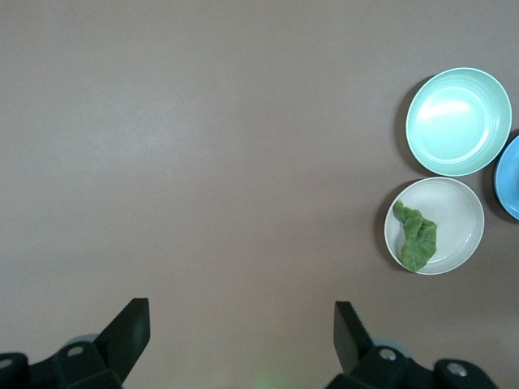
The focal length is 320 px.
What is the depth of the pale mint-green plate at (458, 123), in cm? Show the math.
Actual size ≈ 19.6 cm
Edge pixels: (458, 68), (458, 175)
Size in the image = 175 - 68 = 107 px
Distance = focal length * actual size / size in the image = 320 * 19.6 / 107 = 58.6 cm
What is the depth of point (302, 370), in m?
0.688
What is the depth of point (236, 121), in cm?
59.8
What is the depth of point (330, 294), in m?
0.660
